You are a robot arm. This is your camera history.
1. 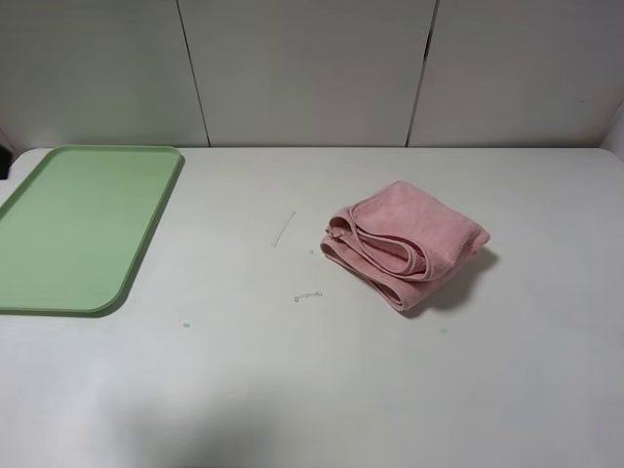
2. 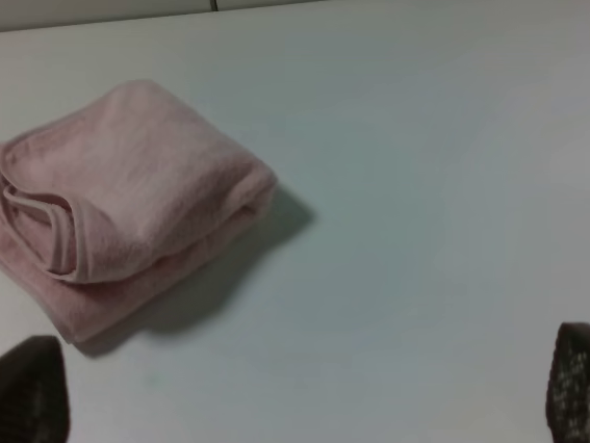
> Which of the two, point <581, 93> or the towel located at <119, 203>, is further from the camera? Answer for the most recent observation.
Point <581, 93>.
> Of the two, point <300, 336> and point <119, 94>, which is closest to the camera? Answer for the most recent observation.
Point <300, 336>.
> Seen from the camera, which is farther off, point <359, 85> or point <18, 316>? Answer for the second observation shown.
Point <359, 85>.
